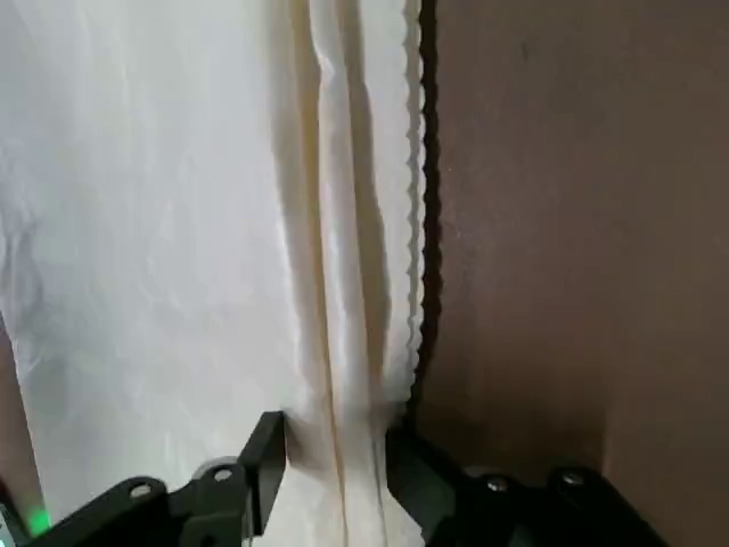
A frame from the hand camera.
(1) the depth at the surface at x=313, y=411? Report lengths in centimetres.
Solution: 15.4 cm
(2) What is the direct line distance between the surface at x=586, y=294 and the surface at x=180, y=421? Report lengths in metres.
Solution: 0.210 m
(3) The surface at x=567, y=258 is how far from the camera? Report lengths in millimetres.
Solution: 100 mm
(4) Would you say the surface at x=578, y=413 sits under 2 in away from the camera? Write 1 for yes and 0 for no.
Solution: 0
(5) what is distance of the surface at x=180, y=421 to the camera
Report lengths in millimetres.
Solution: 231 mm
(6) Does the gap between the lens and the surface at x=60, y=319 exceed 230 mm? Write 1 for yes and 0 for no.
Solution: 1
